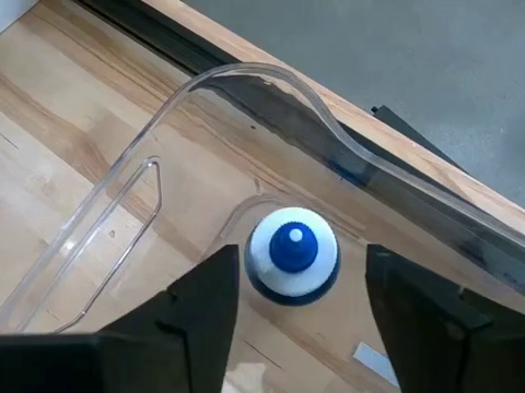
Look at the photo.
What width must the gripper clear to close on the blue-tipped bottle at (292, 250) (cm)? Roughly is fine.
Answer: I'd say 3 cm.
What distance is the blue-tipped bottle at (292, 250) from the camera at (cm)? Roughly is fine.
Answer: Around 10 cm.
